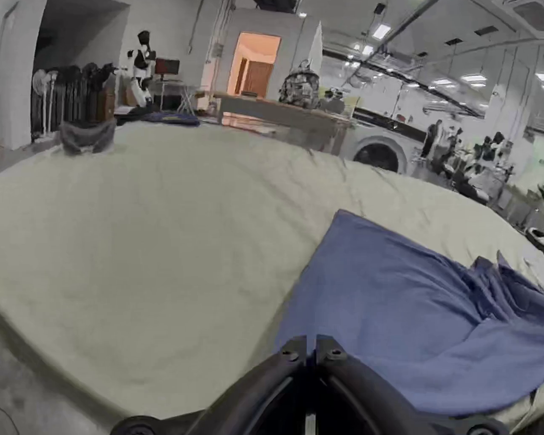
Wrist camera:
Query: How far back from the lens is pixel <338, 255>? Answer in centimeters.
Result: The depth is 37.4 centimeters.
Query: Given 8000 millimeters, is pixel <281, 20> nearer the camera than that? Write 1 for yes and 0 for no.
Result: 1
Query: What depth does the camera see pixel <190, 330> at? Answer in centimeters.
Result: Pixel <190, 330> sits about 22.3 centimeters away.
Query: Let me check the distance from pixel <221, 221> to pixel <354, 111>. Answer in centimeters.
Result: That's roughly 146.8 centimeters.
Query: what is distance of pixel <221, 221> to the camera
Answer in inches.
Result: It's roughly 15.8 inches from the lens.
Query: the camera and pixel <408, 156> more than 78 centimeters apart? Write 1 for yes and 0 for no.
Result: 1
